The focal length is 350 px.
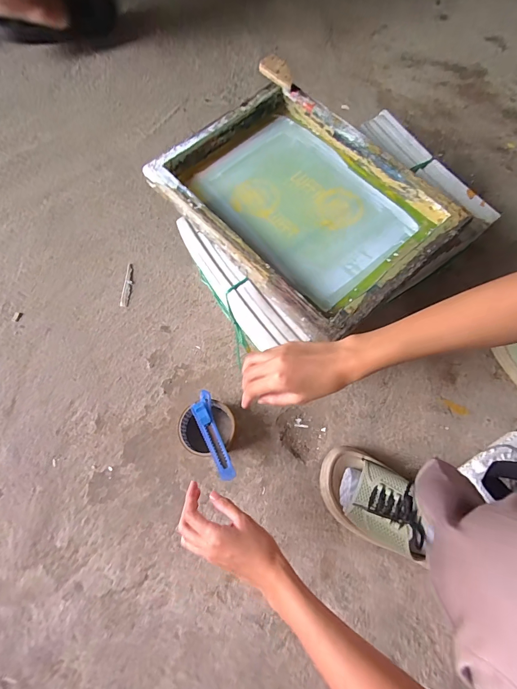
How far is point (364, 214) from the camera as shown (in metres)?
0.53

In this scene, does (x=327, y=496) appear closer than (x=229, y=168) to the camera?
Yes

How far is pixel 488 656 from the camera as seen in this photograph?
0.538 feet

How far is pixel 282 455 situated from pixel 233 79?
0.87 metres

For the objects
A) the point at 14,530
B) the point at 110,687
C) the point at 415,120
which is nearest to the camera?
the point at 110,687

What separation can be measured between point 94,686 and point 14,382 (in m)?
0.45

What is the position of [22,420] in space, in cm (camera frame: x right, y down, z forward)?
(-37.6, 12.1, 55.0)

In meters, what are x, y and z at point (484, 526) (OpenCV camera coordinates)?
(0.125, 0.101, 0.192)

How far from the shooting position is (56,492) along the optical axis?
51.6 cm

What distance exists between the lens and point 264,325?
480 mm

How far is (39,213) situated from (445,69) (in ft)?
3.44

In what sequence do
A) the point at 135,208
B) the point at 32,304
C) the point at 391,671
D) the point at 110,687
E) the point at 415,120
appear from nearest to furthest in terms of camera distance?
1. the point at 391,671
2. the point at 110,687
3. the point at 32,304
4. the point at 135,208
5. the point at 415,120

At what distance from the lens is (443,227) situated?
49.1 cm

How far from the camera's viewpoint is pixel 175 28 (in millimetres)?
1013

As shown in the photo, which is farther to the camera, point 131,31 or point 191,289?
point 131,31

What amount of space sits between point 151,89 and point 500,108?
33.66 inches

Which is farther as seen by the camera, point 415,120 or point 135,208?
point 415,120

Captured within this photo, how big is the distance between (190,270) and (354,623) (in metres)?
0.61

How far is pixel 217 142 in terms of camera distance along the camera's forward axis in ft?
1.84

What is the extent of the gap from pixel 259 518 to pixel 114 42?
1.12m

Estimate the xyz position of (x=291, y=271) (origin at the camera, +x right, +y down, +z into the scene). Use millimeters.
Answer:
(47, -104, 497)

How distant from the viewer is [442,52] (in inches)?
36.74

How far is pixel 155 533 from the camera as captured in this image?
1.667ft
